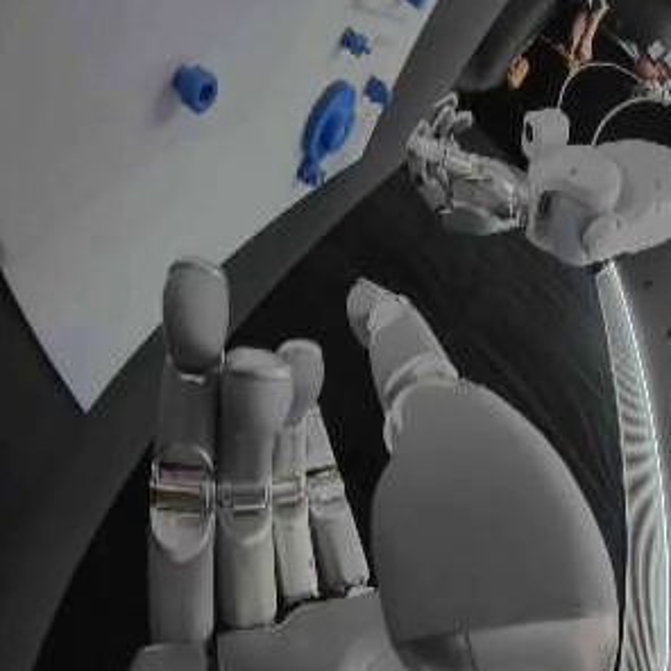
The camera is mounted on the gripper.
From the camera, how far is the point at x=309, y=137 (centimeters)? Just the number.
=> 23
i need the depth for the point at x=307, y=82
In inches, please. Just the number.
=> 8
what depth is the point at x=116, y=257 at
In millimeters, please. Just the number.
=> 131
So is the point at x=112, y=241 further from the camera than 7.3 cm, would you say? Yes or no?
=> yes
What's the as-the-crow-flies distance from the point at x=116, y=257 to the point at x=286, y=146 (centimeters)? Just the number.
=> 14
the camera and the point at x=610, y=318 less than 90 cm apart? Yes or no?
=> no
